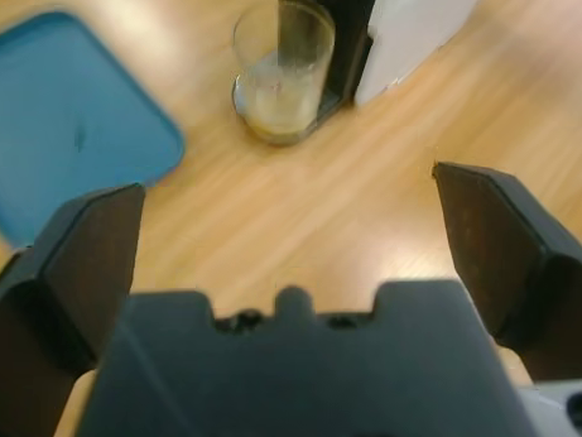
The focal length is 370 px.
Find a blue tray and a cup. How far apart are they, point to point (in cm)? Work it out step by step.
Blue tray: pixel (44, 123), depth ≈ 34.7 cm
Cup: pixel (283, 41), depth ≈ 29.6 cm
Gap across the image ≈ 22.8 cm
Depth gap = 34.7 - 29.6 = 5.1 cm
Distance = √(gap across the image² + depth gap²) = √(22.8² + 5.1²) = 23.4 cm
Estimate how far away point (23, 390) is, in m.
0.070
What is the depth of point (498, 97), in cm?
38.8
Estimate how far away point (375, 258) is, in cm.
32.1
